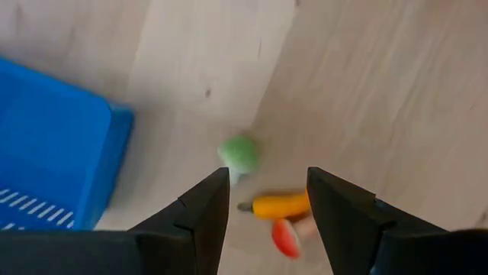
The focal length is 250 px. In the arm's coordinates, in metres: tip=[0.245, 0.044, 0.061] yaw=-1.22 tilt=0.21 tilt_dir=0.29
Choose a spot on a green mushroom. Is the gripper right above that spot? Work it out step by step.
Green mushroom: at (238, 153)
Spot straight below the gripper: (260, 155)
Error right in the picture ~ -0.014 m
Error up in the picture ~ 0.004 m
Picture right, in the arm's axes = (cos(yaw), sin(yaw)) = (cos(-1.22), sin(-1.22)) = (0.344, -0.939)
Picture up, in the arm's axes = (-sin(yaw), cos(yaw)) = (0.939, 0.344)
Move = error right * picture right + error up * picture up = -0.014 * (0.344, -0.939) + 0.004 * (0.939, 0.344) = (-0.001, 0.015) m
Goal = tip + move = (0.245, 0.044) + (-0.001, 0.015) = (0.244, 0.059) m
Distance to move = sqrt((-0.001)**2 + 0.015**2) = 0.015 m
Lined up (within 0.02 m)? 0.015 < 0.02, so yes
